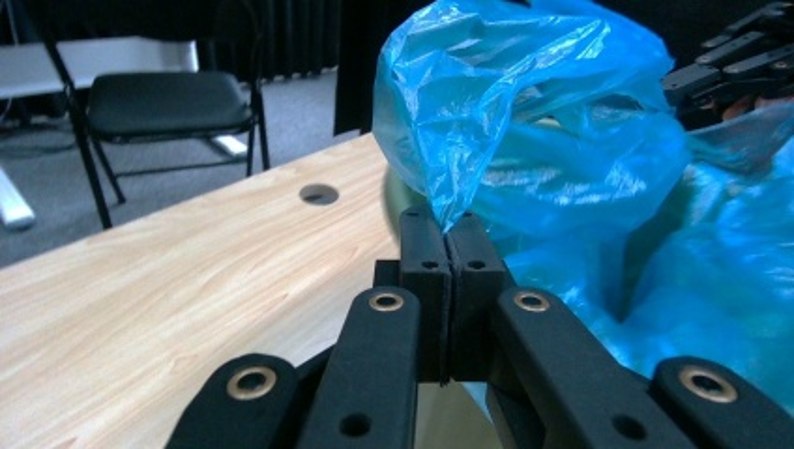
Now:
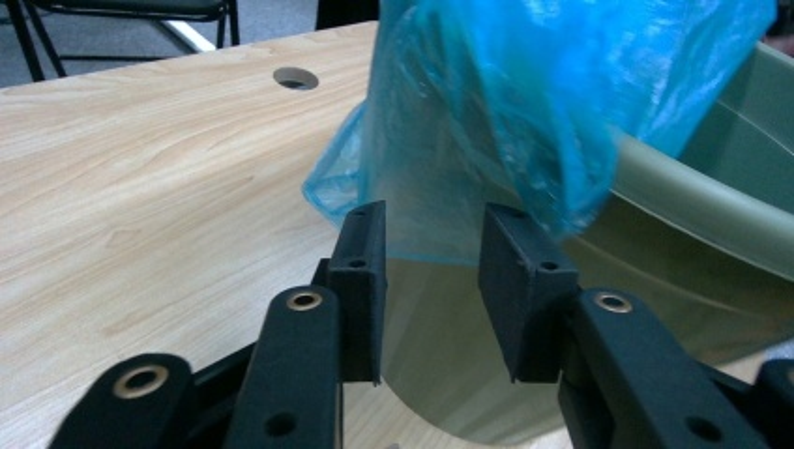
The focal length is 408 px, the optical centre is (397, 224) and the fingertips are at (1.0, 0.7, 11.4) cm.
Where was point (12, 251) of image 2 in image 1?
[97, 385]
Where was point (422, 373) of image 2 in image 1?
out of view
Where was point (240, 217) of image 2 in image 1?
[278, 334]
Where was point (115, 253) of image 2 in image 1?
[177, 379]
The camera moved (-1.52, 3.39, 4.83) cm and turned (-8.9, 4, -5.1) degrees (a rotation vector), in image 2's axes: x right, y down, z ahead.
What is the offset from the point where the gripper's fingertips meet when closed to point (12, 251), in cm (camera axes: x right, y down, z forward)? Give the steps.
Match in image 1: (97, 385)
Lens distortion: small
Corrected for the turn = (97, 385) rotated by (8.9, -4, 5.1) degrees = (55, 294)
Shift in x = 55 - 12 = 43 px
Pixels from centre = 55 - 397 = -342 px
Depth = (focal length * move right - pixels from centre * move ahead) / shift = (408 * (-1.52) - (-342) * 4.83) / 43 = (-620.16 - (-1651.86)) / 43 = 1031.7 / 43 = 24.0 cm
Right of the camera: about -22.9 cm
Down from the camera: about 1.6 cm
From the fingertips = (right, down, depth) - fingertips = (-22.9, 1.6, 24.0) - (1.0, 0.7, 11.4) = (-23.9, 0.9, 12.6) cm
Between the fingers? no
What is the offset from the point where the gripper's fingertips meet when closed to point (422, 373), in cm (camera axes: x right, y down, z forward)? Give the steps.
Match in image 1: out of view, so can't triangulate
Estimated depth: about 20.4 cm
Right of the camera = (x - centre x) * depth / focal length = (422 - 397) * 20.4 / 408 = 1.2 cm
Down from the camera = (y - centre y) * depth / focal length = (373 - 224) * 20.4 / 408 = 7.5 cm
From the fingertips = (right, down, depth) - fingertips = (1.2, 7.5, 20.4) - (1.0, 0.7, 11.4) = (0.2, 6.8, 9.0) cm
Between the fingers? no
